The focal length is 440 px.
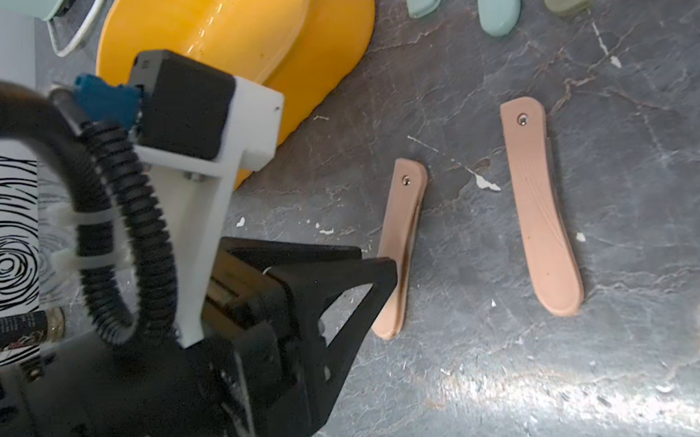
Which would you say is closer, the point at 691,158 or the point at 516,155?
the point at 691,158

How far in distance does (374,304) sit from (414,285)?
47 millimetres

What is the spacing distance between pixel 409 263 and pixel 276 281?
10.2cm

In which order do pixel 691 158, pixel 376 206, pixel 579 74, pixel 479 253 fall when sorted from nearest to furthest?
1. pixel 691 158
2. pixel 579 74
3. pixel 479 253
4. pixel 376 206

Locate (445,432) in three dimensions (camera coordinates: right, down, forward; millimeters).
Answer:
(58, 115, 263)

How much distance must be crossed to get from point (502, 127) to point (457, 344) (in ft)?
0.390

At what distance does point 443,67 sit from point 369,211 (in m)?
0.101

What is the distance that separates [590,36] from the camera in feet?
0.613

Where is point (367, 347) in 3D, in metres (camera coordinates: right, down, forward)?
(0.014, 0.078, 0.305)

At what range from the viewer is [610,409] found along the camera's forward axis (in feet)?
0.639

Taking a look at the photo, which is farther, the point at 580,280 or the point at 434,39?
the point at 434,39

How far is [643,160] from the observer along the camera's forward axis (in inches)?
6.88

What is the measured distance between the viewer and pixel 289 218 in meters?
0.358

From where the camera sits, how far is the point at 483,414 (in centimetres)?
24.5

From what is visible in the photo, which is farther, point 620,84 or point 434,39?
point 434,39

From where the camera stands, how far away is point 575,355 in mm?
205

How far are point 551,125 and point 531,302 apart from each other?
8.6 cm

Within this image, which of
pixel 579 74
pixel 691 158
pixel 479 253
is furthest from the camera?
pixel 479 253

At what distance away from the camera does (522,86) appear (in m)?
0.214

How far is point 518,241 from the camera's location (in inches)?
8.76

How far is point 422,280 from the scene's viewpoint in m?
0.270

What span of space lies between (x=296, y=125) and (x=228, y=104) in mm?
155

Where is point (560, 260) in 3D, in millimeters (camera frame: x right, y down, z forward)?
(101, 19, 198)
